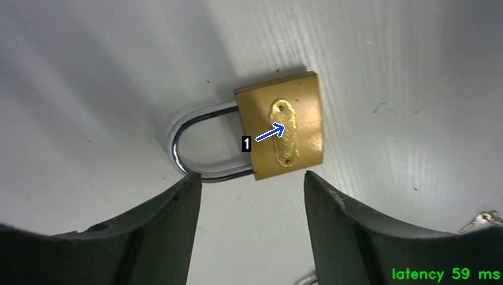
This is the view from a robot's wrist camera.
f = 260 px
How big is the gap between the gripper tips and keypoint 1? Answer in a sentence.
The fingertips are 34 mm from keypoint 1.
